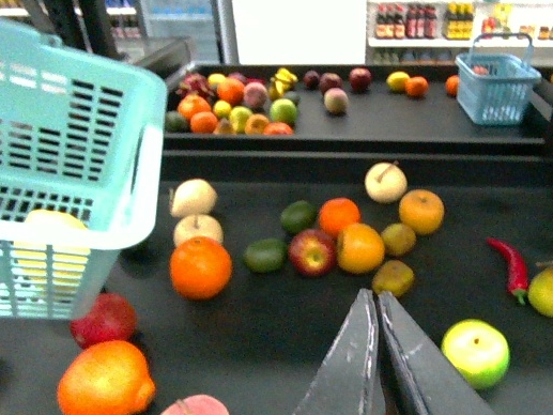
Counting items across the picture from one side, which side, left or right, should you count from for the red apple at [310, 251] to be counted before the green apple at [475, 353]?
Left.
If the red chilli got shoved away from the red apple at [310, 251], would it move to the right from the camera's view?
Yes.
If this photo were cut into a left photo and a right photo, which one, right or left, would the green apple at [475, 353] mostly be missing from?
Left.
